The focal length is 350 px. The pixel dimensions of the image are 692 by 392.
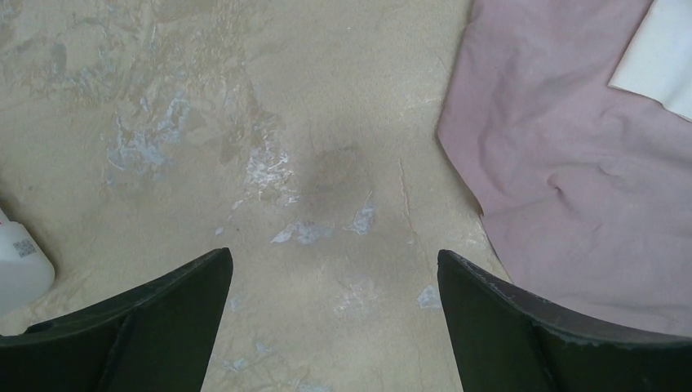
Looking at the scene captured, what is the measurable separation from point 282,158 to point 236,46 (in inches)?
2.87

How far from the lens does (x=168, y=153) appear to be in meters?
0.23

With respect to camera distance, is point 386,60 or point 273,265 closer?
point 386,60

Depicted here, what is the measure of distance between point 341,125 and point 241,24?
0.09 metres

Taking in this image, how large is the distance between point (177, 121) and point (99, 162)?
6.2 centimetres

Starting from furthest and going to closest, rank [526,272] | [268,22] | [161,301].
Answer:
[526,272] → [268,22] → [161,301]

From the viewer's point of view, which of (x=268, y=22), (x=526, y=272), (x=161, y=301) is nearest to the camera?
(x=161, y=301)

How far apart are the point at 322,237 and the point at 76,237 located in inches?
6.75

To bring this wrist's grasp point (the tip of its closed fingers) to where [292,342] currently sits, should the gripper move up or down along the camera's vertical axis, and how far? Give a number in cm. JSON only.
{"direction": "down", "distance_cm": 7.8}

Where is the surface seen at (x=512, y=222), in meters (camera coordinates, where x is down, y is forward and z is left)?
(0.016, 0.223, -0.103)

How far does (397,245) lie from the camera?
9.10 inches

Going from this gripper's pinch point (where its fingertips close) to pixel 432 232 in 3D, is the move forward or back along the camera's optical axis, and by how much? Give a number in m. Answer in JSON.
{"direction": "forward", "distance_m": 0.080}

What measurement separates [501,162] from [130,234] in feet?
0.81

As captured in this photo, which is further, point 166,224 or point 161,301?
point 166,224

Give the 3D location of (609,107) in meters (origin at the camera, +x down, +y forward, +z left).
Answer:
(-0.054, 0.209, -0.156)

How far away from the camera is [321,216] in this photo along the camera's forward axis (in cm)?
23.0

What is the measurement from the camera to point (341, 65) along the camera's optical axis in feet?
0.70

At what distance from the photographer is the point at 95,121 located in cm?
22.6

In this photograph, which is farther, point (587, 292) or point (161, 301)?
point (587, 292)

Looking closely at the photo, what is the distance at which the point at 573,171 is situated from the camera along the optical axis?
0.22m

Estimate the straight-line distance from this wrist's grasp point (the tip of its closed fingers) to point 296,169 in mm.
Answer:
92

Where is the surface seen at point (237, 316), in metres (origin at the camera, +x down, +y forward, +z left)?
(0.083, 0.246, 0.079)

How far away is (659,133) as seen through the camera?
21.0 centimetres

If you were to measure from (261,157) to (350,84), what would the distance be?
0.07m

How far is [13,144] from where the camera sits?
9.09 inches

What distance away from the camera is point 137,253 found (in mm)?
241

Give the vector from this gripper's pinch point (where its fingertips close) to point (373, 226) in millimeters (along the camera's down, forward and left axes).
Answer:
(-5, 81, -22)
